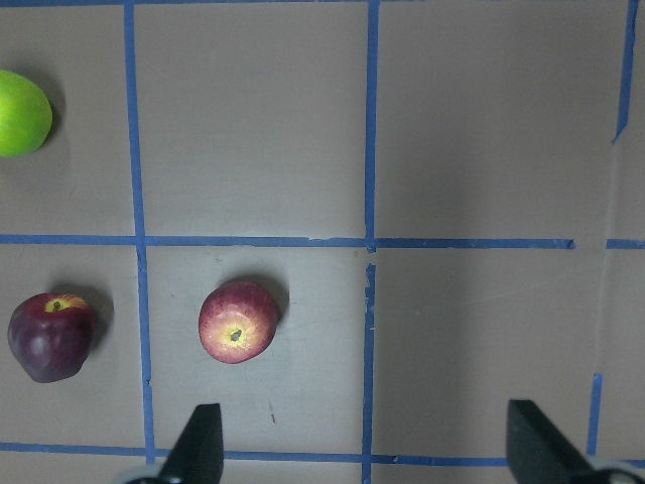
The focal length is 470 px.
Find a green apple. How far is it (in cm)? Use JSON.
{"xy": [18, 113], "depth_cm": 40.9}
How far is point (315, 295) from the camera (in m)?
0.475
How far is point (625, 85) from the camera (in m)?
0.434
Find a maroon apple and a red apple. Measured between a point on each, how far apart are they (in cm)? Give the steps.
Maroon apple: pixel (50, 336), depth ≈ 42.4 cm
Red apple: pixel (239, 321), depth ≈ 42.1 cm
Difference in the image plane ≈ 17.2 cm
Depth difference = 42.4 − 42.1 = 0.3 cm
Straight-line distance = √(difference in the image plane² + depth difference²) = √(17.2² + 0.3²) = 17.2 cm
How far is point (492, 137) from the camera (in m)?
0.449
